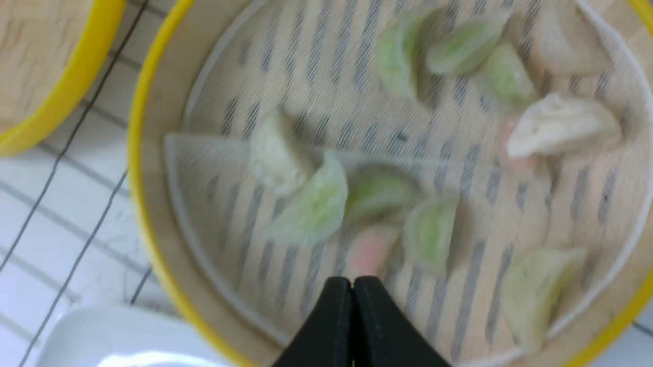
Operator: Where along the depth axis is the pale green dumpling at [309, 220], counting from the camera? Give it in meters. Digits only.
Robot: 0.237
Operator: Would the pale green dumpling at [309, 220] make it through a 0.07 meters-wide passage?
Robot: Yes
